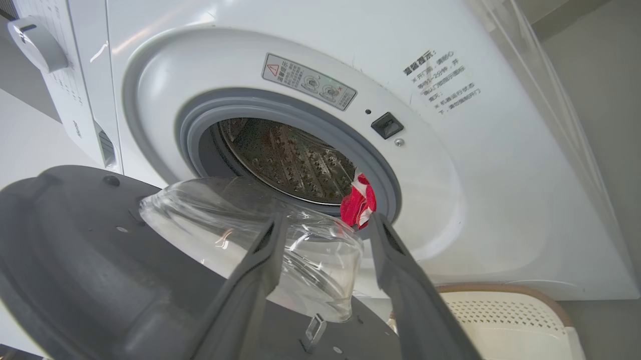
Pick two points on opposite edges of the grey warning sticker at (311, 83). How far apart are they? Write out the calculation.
Physical span ≈ 8.3 cm
Opposite edges: (264, 64), (352, 99)
Span in the image = √((352 - 264)² + (99 - 64)²) = 95 px
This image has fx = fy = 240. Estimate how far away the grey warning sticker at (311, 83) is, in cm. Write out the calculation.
Distance = focal length · physical span / span in the image = 240 · 8.3 / 95 = 21.0 cm
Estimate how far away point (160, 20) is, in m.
0.18
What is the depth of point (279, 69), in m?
0.21
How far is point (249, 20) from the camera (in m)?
0.17
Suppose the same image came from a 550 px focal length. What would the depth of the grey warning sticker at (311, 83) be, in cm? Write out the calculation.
Distance = focal length · physical span / span in the image = 550 · 8.3 / 95 = 48.1 cm
